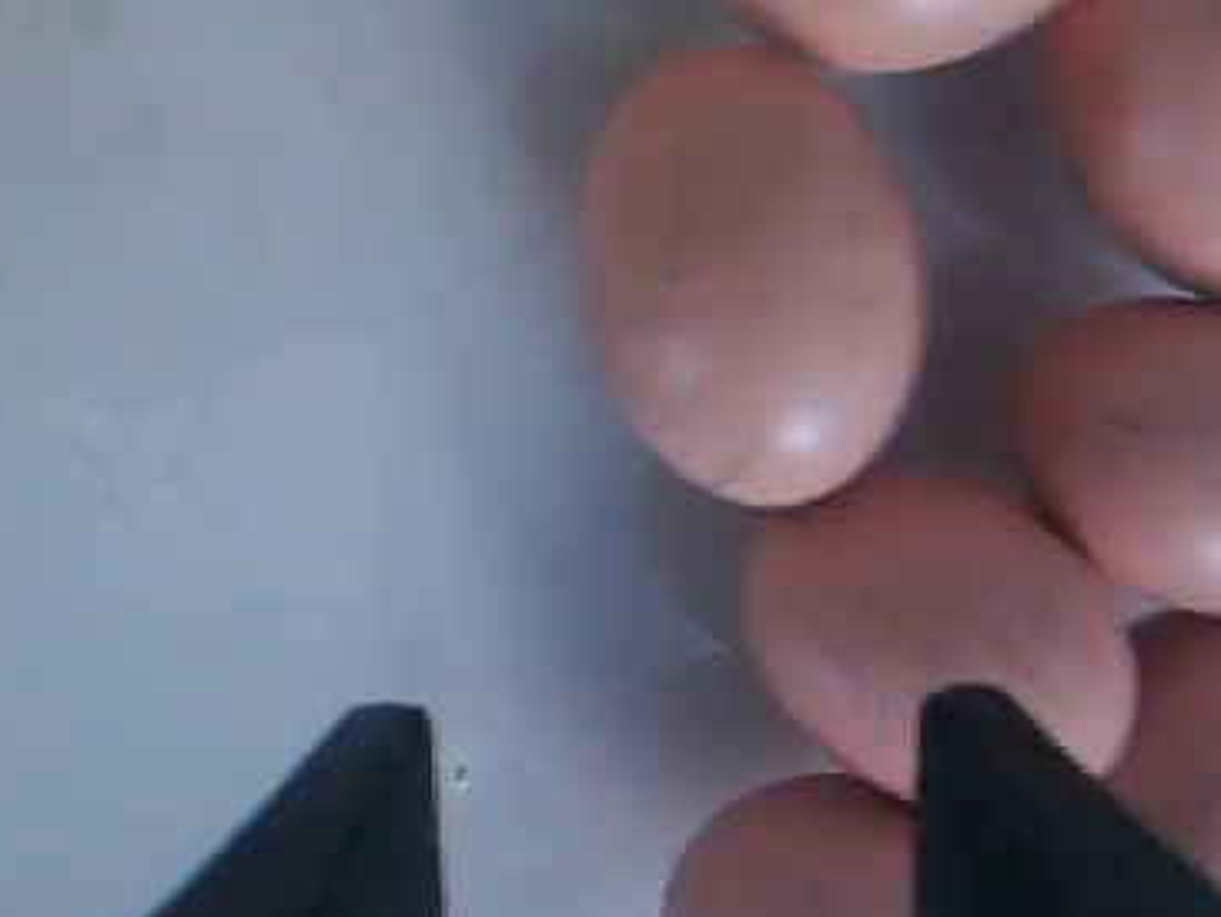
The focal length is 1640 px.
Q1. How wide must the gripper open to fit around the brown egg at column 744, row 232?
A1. 41 millimeters

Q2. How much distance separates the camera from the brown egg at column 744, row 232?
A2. 195 millimeters

